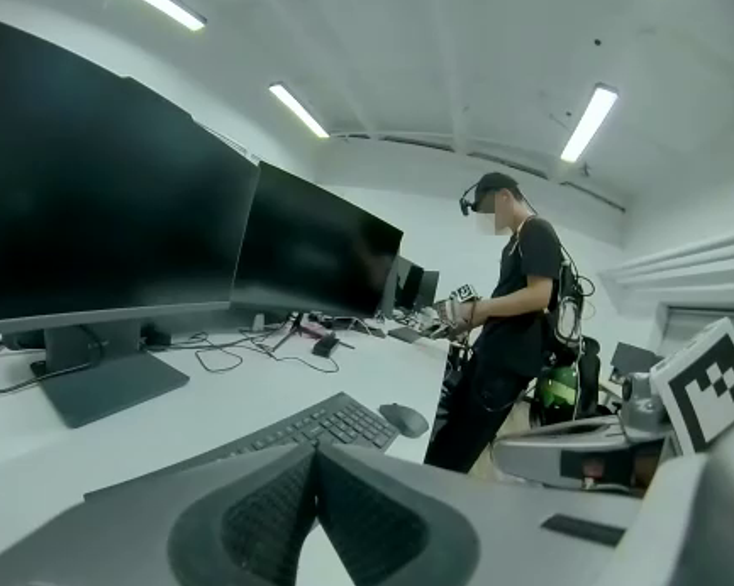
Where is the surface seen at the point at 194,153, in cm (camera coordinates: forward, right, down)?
(32.3, -25.9, -23.2)

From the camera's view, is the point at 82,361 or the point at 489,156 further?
the point at 489,156

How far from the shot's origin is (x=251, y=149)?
10.153 feet

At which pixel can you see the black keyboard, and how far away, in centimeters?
(319,425), 33.6 centimeters

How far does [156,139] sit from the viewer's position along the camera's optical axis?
25.1 centimetres

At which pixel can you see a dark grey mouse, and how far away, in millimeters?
(402, 419), 442 millimeters

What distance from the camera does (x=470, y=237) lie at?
3886 millimetres

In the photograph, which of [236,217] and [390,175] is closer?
[236,217]

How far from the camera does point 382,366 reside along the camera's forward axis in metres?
0.794

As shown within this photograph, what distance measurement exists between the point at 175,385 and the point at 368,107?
14.338 feet

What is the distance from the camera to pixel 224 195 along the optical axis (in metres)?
0.421

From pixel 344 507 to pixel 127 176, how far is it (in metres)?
0.406

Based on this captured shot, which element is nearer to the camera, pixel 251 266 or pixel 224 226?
pixel 224 226

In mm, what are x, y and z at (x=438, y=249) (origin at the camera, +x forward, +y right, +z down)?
(3959, 1085, -659)

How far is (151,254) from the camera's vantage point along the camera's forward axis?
0.295 metres

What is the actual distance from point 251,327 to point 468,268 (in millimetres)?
3671

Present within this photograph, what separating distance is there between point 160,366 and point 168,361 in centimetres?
4.9

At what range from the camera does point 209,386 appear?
14.32 inches

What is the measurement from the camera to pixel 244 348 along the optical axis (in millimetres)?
588
